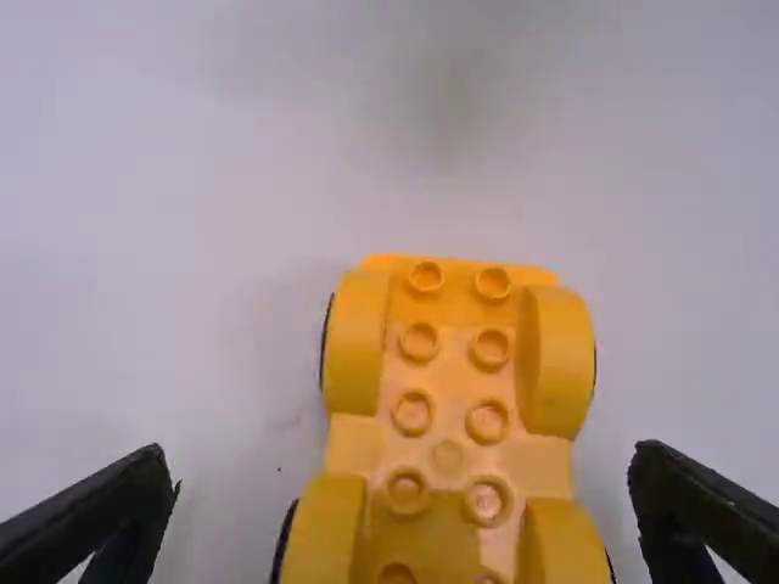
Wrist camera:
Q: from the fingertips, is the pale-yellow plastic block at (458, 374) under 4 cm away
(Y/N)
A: Y
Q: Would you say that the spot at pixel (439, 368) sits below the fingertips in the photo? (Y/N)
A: N
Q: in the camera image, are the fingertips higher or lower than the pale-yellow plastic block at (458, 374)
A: lower
